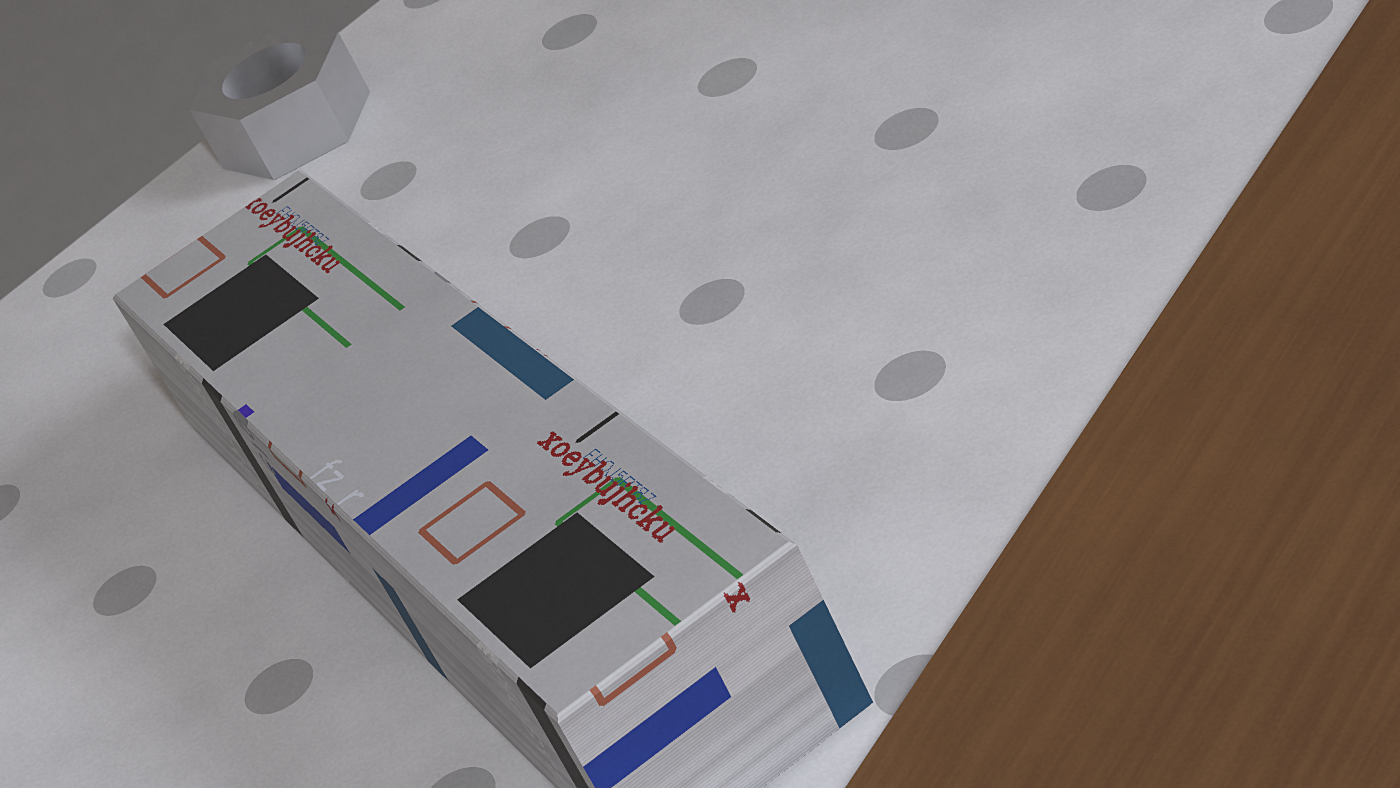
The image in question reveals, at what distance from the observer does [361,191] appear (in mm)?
659

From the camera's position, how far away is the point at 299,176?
0.598 meters

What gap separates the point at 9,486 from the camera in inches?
24.46

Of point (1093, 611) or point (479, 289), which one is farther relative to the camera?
point (479, 289)

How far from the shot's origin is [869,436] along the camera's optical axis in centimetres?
52.9

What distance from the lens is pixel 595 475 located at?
487 millimetres

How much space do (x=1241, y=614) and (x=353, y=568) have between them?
159 mm

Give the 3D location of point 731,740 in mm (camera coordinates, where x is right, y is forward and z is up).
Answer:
(5, 464, -52)

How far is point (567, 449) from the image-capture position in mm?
496

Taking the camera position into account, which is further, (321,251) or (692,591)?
(321,251)

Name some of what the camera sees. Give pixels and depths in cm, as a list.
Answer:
- box (495, 505): 49.1 cm

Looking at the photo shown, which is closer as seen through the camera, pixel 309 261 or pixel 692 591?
pixel 692 591

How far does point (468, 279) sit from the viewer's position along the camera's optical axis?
24.25 inches

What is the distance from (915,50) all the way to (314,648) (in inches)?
6.95

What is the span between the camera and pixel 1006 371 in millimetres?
528

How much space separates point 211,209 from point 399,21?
69 mm

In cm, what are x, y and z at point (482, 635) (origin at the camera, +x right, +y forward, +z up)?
(-3.3, 46.7, -3.7)

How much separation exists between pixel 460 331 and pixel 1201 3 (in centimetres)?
16.3
